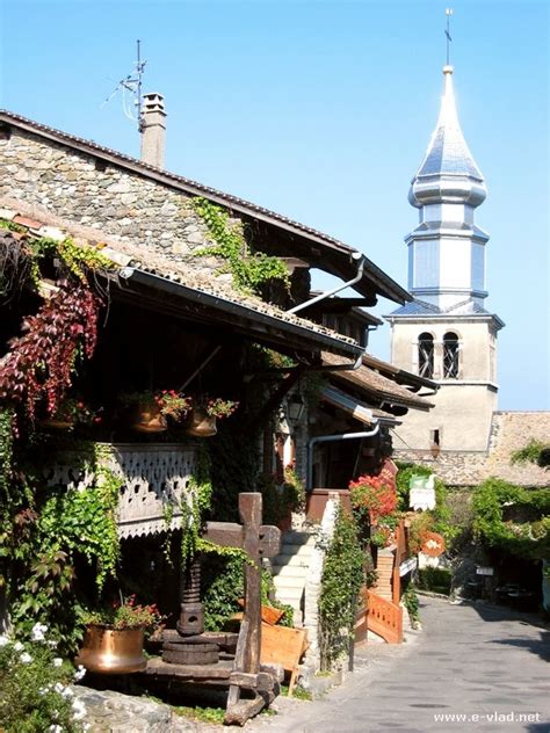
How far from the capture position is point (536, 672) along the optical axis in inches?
771

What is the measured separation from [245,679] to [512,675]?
812 cm

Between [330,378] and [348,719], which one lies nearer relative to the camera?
[348,719]

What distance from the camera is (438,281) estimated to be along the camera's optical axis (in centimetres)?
5191

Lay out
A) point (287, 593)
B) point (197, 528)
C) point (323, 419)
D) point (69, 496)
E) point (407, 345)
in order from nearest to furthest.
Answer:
point (69, 496) < point (197, 528) < point (287, 593) < point (323, 419) < point (407, 345)

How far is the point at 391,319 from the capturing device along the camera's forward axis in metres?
52.4

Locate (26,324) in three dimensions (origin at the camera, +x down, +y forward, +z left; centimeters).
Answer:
(-32, 882, 190)

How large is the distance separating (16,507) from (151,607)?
273 cm

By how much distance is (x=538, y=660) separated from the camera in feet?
71.5

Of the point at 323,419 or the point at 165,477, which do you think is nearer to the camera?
the point at 165,477

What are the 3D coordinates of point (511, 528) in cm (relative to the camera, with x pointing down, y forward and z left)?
(558, 3975, -814)

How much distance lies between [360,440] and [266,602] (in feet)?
26.2

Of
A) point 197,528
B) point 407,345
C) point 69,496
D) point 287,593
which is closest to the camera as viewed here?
point 69,496

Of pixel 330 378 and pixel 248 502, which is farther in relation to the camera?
pixel 330 378

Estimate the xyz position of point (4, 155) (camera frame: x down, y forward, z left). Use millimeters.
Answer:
(-3195, 17500, 4110)

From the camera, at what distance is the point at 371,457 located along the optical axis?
22875 millimetres

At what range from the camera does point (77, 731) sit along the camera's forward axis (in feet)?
26.8

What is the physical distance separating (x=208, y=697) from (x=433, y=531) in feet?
55.3

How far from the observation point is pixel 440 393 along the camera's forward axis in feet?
170

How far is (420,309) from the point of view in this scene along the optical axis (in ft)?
170

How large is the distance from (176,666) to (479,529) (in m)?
29.5

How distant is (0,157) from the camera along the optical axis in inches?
689

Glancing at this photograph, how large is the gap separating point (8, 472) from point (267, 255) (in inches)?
342
